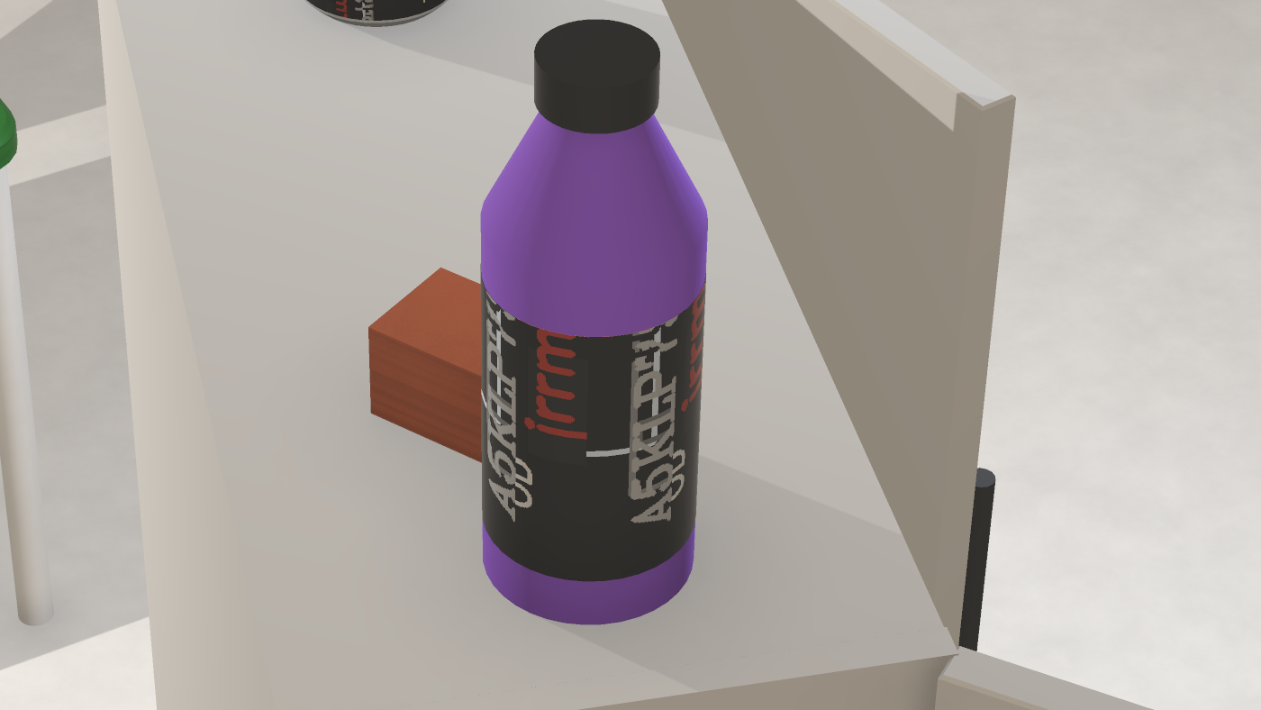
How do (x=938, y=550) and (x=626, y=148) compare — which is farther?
(x=938, y=550)

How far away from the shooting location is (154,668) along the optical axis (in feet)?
4.696

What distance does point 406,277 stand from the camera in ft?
3.392

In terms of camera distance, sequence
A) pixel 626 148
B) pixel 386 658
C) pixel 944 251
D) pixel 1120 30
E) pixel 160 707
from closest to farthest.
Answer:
pixel 626 148 → pixel 386 658 → pixel 944 251 → pixel 160 707 → pixel 1120 30

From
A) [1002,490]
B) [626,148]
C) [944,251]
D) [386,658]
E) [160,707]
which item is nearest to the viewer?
[626,148]

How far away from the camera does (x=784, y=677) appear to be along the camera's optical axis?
0.902 m

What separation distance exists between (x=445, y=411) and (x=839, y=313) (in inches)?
11.26

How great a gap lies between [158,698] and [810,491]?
1.770ft

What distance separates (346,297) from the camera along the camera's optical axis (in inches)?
40.37

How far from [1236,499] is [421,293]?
2.049 meters

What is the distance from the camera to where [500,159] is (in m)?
1.082

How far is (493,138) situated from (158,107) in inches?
4.15

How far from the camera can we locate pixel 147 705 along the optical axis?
2722mm

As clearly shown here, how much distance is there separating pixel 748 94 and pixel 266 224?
230 millimetres

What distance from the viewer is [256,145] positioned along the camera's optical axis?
1.086 metres

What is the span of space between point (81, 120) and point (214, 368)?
7.863 feet

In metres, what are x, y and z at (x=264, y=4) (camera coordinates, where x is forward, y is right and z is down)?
(1.149, -0.119, -0.113)

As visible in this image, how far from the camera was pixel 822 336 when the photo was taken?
4.055 feet

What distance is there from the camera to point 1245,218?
3.263 m

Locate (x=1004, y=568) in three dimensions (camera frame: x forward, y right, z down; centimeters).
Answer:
(287.0, 30.3, 17.2)

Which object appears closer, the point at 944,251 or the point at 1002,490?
the point at 944,251

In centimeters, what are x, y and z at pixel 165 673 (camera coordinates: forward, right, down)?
(135.9, -17.8, 12.2)
